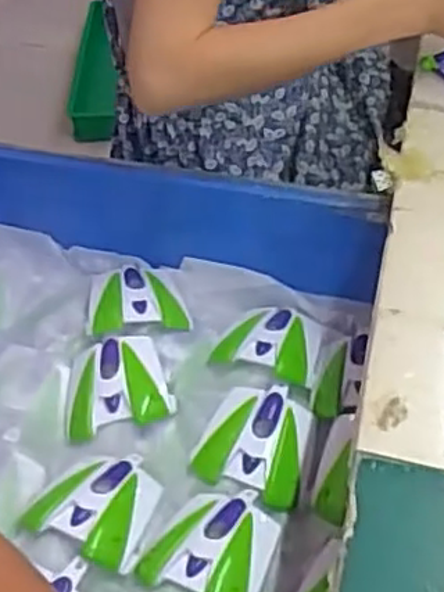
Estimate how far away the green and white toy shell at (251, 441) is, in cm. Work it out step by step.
Edges: (280, 386), (240, 488)
True span ≈ 9.1 cm
Apparent span = sqrt((280 - 240)^2 + (488 - 386)^2) = 110 px
Focal length ≈ 810 px
Depth = focal length * true span / apparent span = 810 * 9.1 / 110 = 67.0 cm
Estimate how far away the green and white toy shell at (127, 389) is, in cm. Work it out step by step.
Edges: (67, 399), (174, 399)
True span ≈ 9.6 cm
Apparent span = 174 - 67 = 107 px
Depth = focal length * true span / apparent span = 810 * 9.6 / 107 = 72.7 cm
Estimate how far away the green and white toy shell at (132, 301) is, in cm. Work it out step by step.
Edges: (87, 312), (187, 312)
True span ≈ 9.7 cm
Apparent span = 187 - 87 = 100 px
Depth = focal length * true span / apparent span = 810 * 9.7 / 100 = 78.6 cm
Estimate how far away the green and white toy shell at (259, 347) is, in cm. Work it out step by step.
Edges: (212, 348), (313, 377)
True span ≈ 9.6 cm
Apparent span = sqrt((313 - 212)^2 + (377 - 348)^2) = 105 px
Depth = focal length * true span / apparent span = 810 * 9.6 / 105 = 74.1 cm
